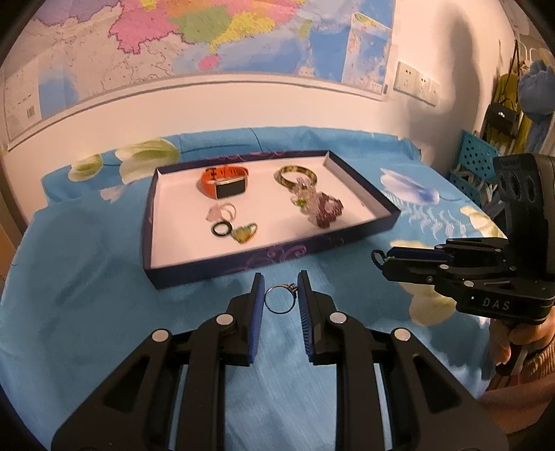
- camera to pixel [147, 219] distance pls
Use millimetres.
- Looks like 191 mm.
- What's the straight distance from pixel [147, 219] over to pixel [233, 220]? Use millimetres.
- roughly 100 mm
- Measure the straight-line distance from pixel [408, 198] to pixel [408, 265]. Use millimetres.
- Looks like 261 mm.
